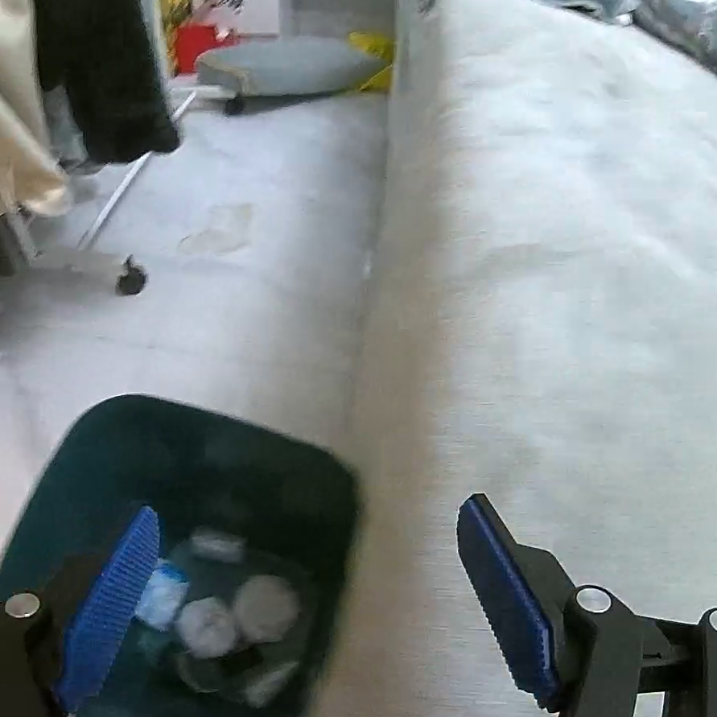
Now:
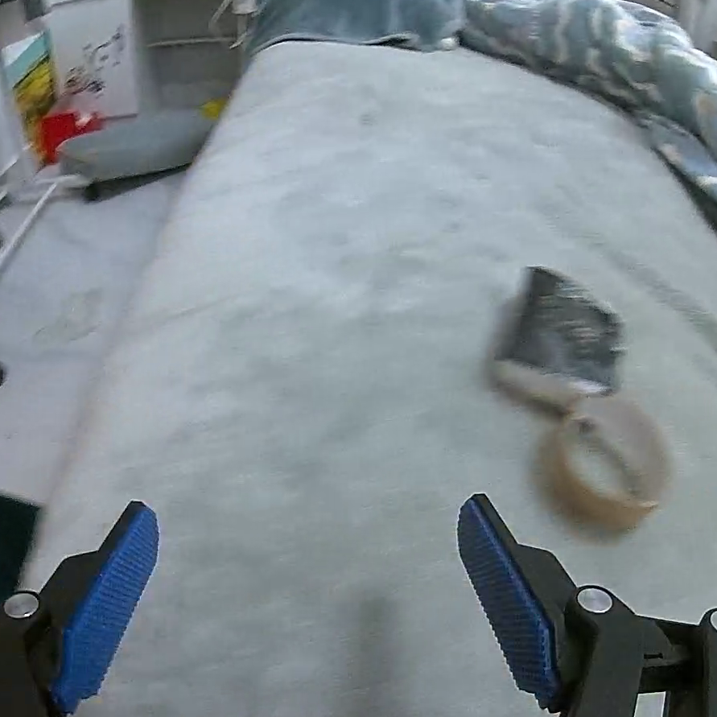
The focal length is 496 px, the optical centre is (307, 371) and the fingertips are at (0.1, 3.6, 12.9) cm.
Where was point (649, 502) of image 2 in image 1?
out of view
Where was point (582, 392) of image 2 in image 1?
out of view
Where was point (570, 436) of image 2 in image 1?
out of view
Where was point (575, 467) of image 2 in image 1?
out of view
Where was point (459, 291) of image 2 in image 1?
out of view
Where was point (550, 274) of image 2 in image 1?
out of view
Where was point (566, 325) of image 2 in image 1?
out of view
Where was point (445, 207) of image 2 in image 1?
[714, 199]
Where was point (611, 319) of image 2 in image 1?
out of view
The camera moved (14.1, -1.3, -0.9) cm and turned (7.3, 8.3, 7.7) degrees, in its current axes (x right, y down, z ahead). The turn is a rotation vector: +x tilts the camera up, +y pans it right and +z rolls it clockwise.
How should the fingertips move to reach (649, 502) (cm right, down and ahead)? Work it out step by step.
In image 1: out of view, so can't triangulate
Estimated depth ≈ 14.5 cm
Right of the camera ≈ 12.5 cm
Down from the camera ≈ 4.8 cm
From the fingertips = (right, down, depth) − fingertips = (12.5, 4.8, 14.5) − (0.1, 3.6, 12.9) = (12.4, 1.2, 1.6) cm
Between the fingers? no
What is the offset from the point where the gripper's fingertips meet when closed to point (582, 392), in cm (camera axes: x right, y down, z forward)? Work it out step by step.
In image 1: out of view, so can't triangulate
Estimated depth ≈ 17.9 cm
Right of the camera ≈ 11.1 cm
Down from the camera ≈ 0.8 cm
From the fingertips = (right, down, depth) − fingertips = (11.1, 0.8, 17.9) − (0.1, 3.6, 12.9) = (11.0, -2.8, 5.0) cm
Between the fingers? no
